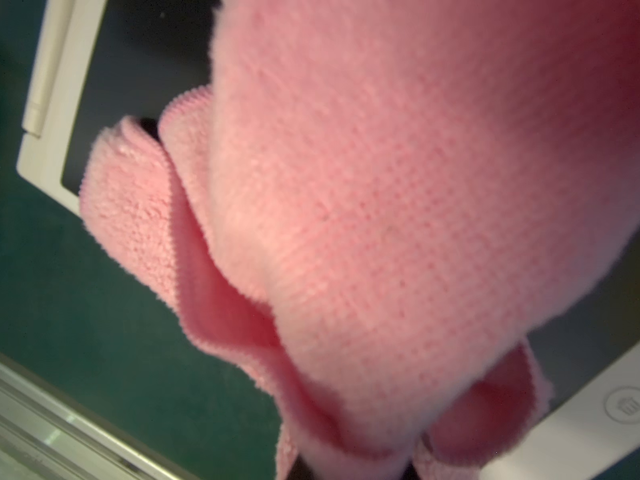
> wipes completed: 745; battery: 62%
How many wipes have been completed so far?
745 wipes
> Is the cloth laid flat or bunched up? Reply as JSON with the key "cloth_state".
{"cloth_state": "bunched up"}
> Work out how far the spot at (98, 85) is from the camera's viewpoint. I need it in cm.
10.6cm
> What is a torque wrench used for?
It tightens a bolt or nut to a chosen torque.
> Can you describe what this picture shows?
A bunched-up pink cloth is held close to the camera over a white-framed device with a dark screen, on a dark green surface.
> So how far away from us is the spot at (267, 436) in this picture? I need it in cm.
14.1cm
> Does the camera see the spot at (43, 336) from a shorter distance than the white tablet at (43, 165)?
no
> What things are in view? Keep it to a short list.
Pink cloth, white-framed tablet-like device, pale pen-like stick, metal rail
